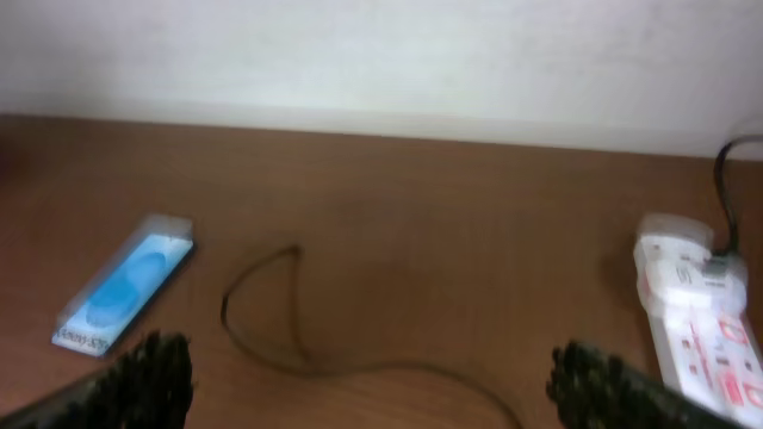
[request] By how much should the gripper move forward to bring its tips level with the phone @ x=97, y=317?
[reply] 24.5 centimeters.
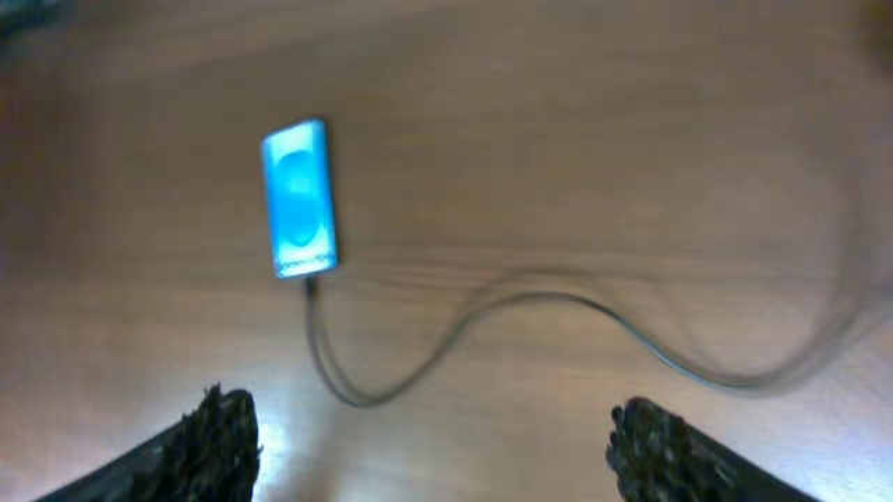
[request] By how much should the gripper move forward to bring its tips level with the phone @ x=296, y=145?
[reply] 41.1 centimeters.
